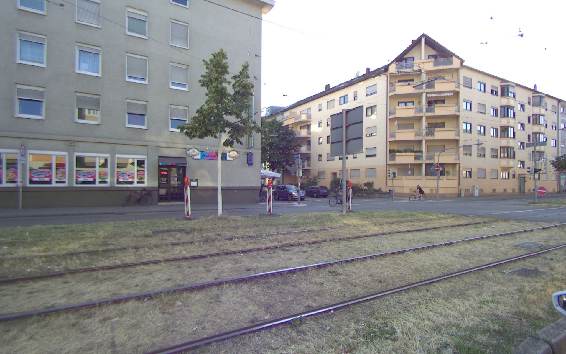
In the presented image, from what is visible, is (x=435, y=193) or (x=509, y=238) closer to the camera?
(x=509, y=238)

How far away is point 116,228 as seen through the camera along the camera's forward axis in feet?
25.2

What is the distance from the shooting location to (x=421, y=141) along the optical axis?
35.2 metres

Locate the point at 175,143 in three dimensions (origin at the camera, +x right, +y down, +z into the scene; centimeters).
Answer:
(-724, -223, 1912)

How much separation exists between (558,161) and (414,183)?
13.2 meters

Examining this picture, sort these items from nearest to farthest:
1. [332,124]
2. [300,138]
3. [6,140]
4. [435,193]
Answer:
[332,124] → [6,140] → [435,193] → [300,138]

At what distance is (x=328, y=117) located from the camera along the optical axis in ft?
43.1

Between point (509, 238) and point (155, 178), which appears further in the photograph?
point (155, 178)

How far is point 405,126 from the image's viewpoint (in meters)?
35.5

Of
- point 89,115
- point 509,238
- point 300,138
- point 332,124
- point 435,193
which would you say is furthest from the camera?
point 300,138

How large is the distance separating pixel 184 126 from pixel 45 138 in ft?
39.3

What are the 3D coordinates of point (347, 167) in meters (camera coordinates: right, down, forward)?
(9.40, -1.66, 43.84)

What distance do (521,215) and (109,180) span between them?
21013 millimetres

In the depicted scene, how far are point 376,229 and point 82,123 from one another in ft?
55.4

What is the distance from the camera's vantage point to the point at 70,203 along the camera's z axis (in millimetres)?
16265

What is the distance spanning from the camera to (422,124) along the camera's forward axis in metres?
35.2

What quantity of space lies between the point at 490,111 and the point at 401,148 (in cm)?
1642

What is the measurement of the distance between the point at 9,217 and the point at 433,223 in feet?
53.4

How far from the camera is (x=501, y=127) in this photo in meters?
40.9

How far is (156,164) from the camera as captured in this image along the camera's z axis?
18583 millimetres

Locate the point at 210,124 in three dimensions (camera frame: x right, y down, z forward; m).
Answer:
(-2.44, -1.71, 9.44)

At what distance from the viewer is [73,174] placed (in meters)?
16.4

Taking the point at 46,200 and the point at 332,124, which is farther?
the point at 46,200
